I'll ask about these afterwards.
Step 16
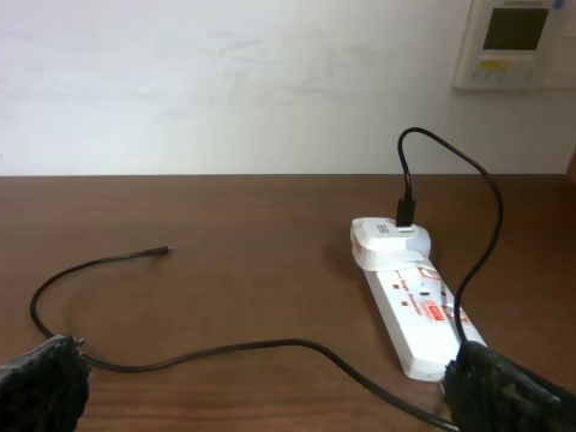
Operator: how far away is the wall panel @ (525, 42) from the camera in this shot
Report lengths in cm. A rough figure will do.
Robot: about 56 cm
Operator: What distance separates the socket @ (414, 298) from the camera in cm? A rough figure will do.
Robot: about 34 cm
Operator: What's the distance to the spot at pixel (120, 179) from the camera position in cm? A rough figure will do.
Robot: about 59 cm
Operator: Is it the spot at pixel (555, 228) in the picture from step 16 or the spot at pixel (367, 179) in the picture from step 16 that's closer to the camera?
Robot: the spot at pixel (555, 228) in the picture from step 16
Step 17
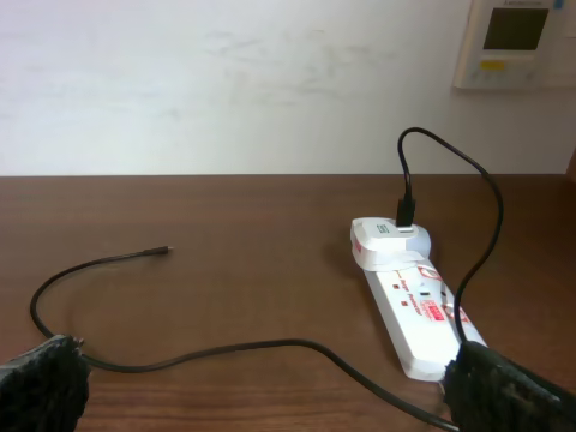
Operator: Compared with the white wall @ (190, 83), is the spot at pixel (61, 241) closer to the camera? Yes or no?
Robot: yes
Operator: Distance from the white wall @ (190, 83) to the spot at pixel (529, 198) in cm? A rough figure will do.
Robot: about 52 cm
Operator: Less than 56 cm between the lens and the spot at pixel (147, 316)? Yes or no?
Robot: yes
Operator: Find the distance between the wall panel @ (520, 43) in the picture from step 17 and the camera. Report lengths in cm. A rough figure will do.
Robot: about 56 cm
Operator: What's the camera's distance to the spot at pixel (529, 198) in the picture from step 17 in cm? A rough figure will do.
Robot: about 59 cm
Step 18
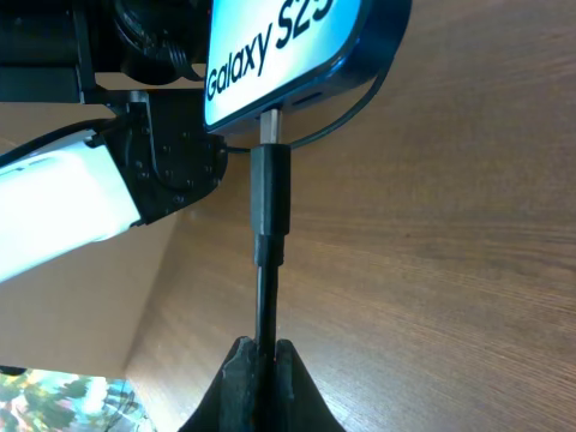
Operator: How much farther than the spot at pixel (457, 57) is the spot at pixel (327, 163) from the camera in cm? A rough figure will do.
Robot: about 11 cm
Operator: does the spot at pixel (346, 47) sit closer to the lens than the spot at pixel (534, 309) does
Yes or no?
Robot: yes
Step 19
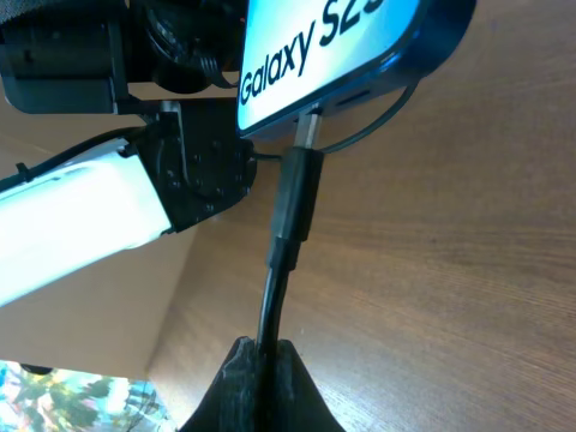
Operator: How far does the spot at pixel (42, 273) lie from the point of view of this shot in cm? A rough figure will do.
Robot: about 21 cm
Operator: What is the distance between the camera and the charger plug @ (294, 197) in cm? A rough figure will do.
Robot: about 8 cm
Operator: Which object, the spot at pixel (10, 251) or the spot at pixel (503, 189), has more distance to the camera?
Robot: the spot at pixel (503, 189)
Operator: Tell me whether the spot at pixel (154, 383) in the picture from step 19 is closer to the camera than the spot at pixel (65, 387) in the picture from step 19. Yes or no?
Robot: yes
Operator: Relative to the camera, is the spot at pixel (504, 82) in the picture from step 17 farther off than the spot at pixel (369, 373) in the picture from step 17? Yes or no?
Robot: yes
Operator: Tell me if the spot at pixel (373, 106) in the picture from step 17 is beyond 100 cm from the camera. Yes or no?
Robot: no
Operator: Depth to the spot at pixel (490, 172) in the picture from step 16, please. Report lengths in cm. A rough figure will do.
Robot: about 67 cm
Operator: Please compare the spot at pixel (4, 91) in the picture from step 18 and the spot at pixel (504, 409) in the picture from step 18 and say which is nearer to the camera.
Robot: the spot at pixel (4, 91) in the picture from step 18
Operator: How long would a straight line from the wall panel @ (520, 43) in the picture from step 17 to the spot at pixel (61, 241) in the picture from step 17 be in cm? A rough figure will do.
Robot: about 66 cm
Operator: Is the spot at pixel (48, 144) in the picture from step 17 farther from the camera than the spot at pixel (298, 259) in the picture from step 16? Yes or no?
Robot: yes
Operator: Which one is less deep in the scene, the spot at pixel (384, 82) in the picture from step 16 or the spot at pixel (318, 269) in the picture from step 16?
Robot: the spot at pixel (318, 269) in the picture from step 16
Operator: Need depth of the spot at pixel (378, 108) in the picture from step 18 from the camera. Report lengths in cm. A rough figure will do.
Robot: about 50 cm
